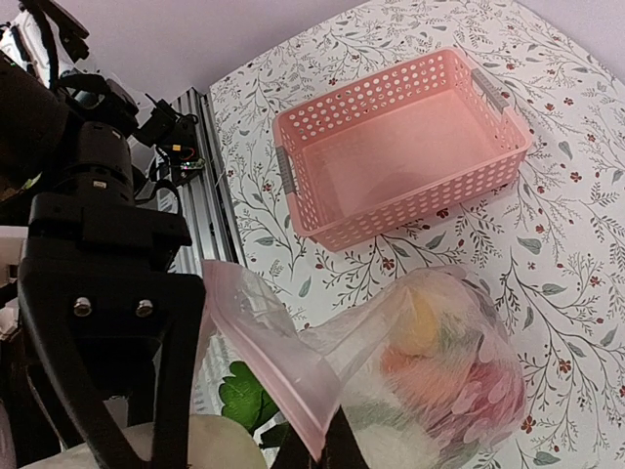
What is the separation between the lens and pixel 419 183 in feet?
1.403

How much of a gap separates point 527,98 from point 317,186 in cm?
36.1

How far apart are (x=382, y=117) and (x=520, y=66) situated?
0.878 ft

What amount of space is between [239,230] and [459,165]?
1.109 feet

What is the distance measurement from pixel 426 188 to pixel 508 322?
7.04 inches

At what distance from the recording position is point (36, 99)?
111mm

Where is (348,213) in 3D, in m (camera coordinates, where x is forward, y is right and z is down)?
(0.449, 0.047, -0.025)

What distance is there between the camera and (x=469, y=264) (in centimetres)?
36.4

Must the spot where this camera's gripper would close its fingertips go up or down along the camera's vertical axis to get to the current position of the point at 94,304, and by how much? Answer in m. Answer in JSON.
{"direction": "up", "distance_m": 0.032}

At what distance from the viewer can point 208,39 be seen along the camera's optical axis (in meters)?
0.675

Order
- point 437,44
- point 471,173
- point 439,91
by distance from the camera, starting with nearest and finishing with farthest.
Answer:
point 471,173 < point 439,91 < point 437,44

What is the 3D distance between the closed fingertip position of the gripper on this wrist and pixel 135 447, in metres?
0.056

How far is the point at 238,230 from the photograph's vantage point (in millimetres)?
511

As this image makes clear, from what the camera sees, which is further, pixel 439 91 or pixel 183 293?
pixel 439 91

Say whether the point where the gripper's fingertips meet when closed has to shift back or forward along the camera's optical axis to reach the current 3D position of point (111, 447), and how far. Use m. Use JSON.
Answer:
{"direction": "back", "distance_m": 0.034}

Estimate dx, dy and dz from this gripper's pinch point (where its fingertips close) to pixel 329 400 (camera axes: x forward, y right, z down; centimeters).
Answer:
(-1.2, 0.3, -0.7)

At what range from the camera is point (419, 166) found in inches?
17.18

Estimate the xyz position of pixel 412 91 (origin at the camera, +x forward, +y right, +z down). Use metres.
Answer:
(0.462, 0.151, -0.215)

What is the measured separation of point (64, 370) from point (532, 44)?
27.82 inches

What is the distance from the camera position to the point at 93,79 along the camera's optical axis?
20.0 centimetres

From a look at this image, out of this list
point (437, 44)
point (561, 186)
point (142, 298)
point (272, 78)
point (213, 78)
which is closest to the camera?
point (142, 298)

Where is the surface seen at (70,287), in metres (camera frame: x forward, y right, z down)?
(0.072, -0.065, 0.015)

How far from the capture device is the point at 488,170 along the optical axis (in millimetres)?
334

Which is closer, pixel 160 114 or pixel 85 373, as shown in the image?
pixel 85 373

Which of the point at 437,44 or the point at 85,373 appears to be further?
the point at 437,44

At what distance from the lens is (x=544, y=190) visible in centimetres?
35.7

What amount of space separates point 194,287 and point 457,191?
33.7 centimetres
